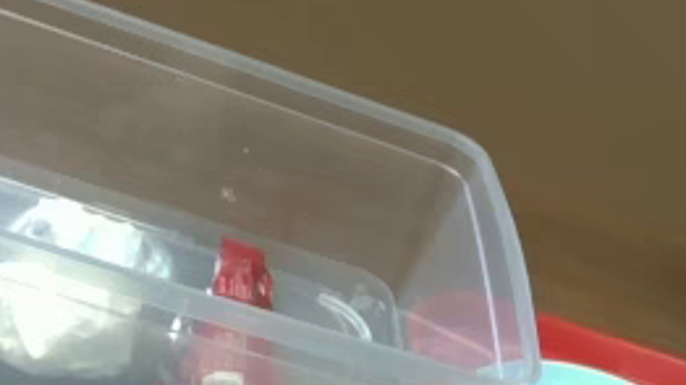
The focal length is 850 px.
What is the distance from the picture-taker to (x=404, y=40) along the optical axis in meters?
0.59

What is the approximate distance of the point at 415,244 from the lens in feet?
1.36

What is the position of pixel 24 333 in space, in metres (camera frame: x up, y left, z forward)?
(-0.041, 0.092, 0.246)

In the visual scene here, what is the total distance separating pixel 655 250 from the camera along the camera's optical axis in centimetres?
63.8

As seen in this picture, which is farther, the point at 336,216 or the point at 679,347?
the point at 679,347

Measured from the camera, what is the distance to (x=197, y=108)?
0.39 m

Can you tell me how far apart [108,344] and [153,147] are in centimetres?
17.4

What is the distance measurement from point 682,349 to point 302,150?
0.925 ft

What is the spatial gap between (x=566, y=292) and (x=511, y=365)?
291mm

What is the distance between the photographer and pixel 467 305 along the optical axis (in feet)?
1.05

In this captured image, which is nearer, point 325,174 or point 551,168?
point 325,174

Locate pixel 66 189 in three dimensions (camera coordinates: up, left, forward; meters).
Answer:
(0.001, 0.134, 0.415)

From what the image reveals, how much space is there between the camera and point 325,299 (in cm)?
42.0

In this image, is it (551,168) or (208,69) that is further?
(551,168)

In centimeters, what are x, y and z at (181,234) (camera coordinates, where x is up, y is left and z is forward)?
(-2.1, 7.9, 42.1)

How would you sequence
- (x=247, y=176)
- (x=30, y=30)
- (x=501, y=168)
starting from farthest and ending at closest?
(x=501, y=168) → (x=247, y=176) → (x=30, y=30)

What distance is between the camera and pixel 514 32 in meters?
0.59

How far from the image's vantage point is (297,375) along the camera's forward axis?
243mm

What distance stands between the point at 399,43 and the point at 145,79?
249 millimetres

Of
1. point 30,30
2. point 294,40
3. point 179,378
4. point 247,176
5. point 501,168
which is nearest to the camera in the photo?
point 179,378

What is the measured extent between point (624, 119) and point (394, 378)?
447mm

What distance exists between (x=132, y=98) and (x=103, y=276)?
18.4 centimetres

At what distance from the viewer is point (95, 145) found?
0.41 metres
